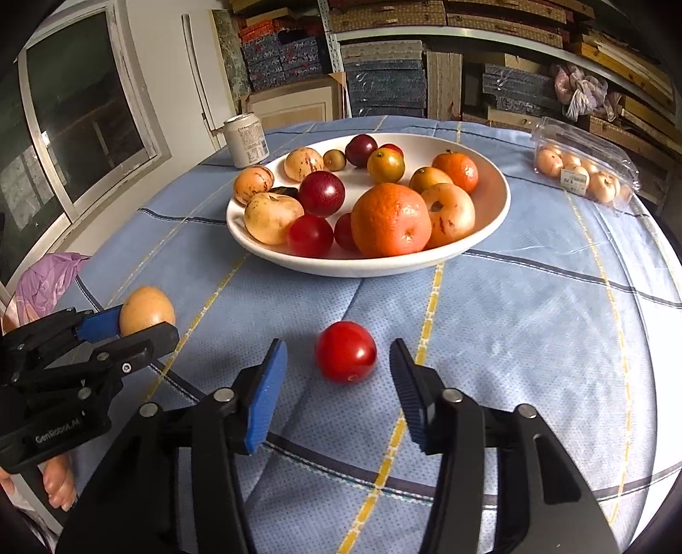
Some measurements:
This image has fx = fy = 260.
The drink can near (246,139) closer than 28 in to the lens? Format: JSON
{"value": true}
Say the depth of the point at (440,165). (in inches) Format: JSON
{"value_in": 8.0}
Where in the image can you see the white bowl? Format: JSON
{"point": [487, 202]}
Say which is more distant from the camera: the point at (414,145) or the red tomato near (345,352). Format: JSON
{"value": "point at (414,145)"}
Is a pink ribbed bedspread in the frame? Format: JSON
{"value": false}
